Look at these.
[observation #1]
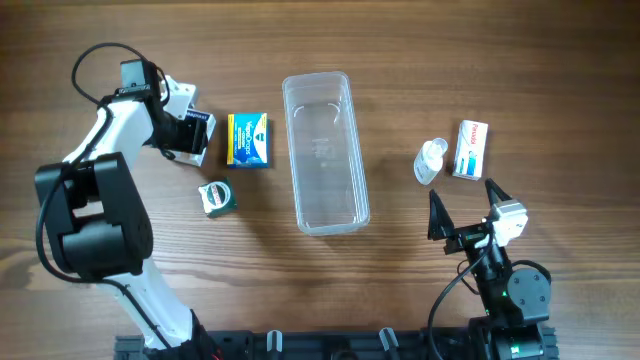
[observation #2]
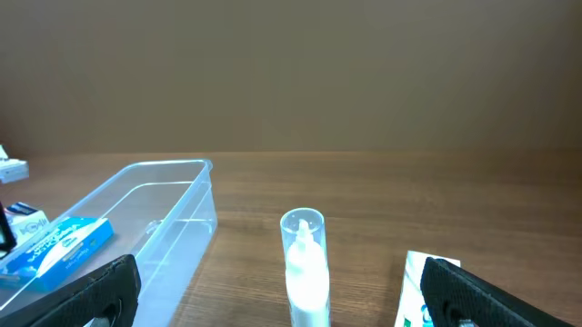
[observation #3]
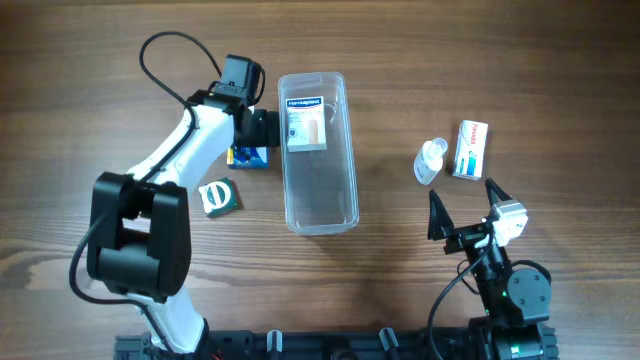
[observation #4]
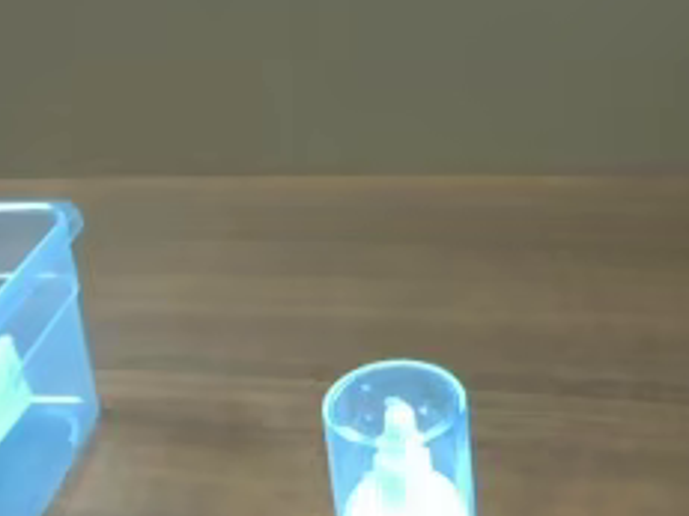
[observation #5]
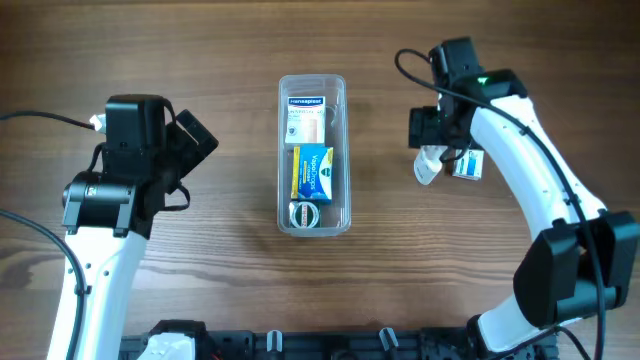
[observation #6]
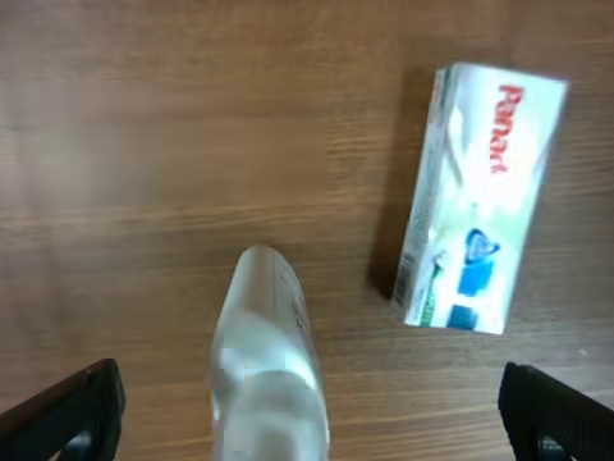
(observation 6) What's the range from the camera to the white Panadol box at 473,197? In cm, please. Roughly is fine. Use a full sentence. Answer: Looking through the camera, the white Panadol box at 473,197 is about 18 centimetres away.
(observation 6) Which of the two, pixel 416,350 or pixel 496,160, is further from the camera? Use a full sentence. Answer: Ranking pixel 416,350 and pixel 496,160 by depth, the farther comes out as pixel 416,350.
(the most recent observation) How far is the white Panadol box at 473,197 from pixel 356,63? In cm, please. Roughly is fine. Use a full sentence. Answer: The distance separating the white Panadol box at 473,197 and pixel 356,63 is roughly 8 centimetres.
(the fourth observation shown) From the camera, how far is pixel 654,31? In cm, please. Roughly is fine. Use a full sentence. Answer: Pixel 654,31 lies at roughly 54 centimetres from the camera.
